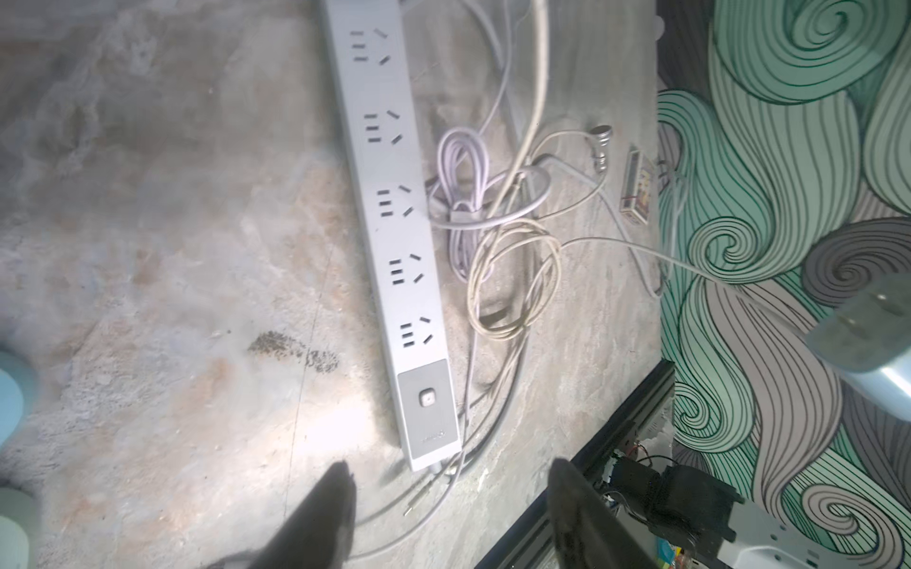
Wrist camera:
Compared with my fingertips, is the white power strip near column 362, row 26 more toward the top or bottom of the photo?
Top.
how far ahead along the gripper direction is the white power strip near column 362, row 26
Approx. 17 centimetres.
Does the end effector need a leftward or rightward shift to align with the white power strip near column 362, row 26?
Left.
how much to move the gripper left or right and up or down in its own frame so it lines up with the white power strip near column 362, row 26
Left: 5 centimetres; up: 13 centimetres.
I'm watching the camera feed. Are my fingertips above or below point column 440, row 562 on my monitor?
Above.
